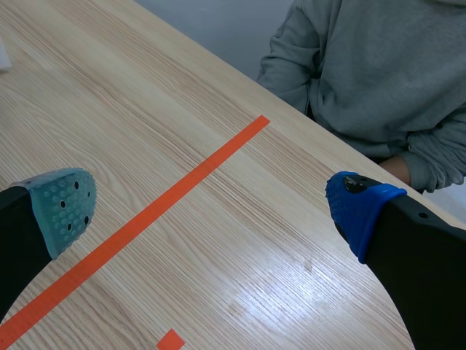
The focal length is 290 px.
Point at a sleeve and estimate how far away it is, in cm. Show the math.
Pixel: (288, 67)
Endpoints: (270, 47), (315, 59)
Apparent size = sqrt((315 - 270)^2 + (59 - 47)^2) = 47 px
Physical size ≈ 11.3 cm
Distance = focal length * physical size / apparent size = 290 * 11.3 / 47 = 69.7 cm
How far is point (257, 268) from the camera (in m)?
0.332
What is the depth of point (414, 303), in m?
0.074
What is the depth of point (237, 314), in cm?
29.9
